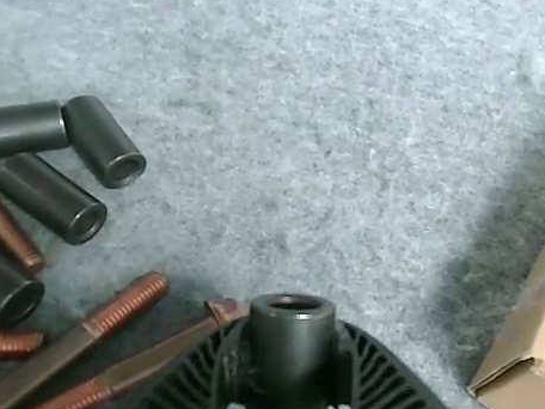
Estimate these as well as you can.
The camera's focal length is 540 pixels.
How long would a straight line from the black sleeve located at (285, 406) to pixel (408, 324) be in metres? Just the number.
0.088
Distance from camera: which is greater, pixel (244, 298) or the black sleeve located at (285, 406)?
pixel (244, 298)
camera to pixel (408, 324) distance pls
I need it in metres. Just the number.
0.186
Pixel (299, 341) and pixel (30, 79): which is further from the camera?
pixel (30, 79)
